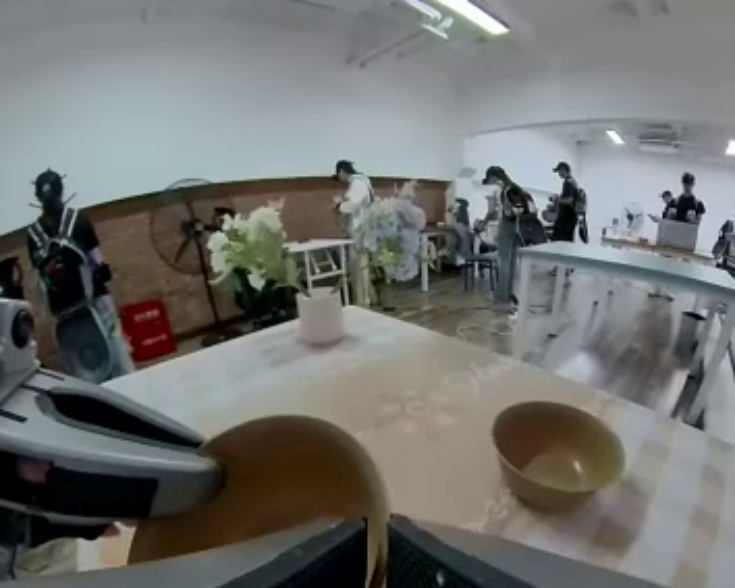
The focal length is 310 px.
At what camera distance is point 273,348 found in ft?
1.857

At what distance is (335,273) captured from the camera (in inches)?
105.82

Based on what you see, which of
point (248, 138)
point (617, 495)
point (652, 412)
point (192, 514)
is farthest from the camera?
point (248, 138)

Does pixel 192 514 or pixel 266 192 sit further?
pixel 266 192

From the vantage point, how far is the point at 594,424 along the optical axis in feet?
0.739

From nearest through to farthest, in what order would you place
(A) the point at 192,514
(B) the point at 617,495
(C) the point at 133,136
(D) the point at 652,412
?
(A) the point at 192,514 < (B) the point at 617,495 < (D) the point at 652,412 < (C) the point at 133,136

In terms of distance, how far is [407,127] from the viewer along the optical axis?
12.225 feet

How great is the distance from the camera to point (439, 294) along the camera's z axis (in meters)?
3.584

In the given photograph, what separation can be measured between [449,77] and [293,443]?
16.305 ft

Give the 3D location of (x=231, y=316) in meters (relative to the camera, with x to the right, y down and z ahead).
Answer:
(-1.293, 0.184, 2.869)

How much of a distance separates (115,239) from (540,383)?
3033 mm

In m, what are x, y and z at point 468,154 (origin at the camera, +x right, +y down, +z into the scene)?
(1.363, -1.972, 4.229)

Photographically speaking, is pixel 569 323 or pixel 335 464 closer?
pixel 335 464

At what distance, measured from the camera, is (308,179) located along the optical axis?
3.149 m

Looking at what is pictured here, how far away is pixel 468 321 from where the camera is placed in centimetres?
267.4

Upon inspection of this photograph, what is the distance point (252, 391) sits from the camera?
16.42 inches

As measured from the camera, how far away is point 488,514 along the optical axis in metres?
0.196

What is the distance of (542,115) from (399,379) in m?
4.223

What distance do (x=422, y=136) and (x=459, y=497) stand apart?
4300 mm

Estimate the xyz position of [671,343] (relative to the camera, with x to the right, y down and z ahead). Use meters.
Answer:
(2.472, 0.271, 1.909)

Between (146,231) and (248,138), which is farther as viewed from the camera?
(248,138)

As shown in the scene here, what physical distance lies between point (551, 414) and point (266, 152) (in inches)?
125.30
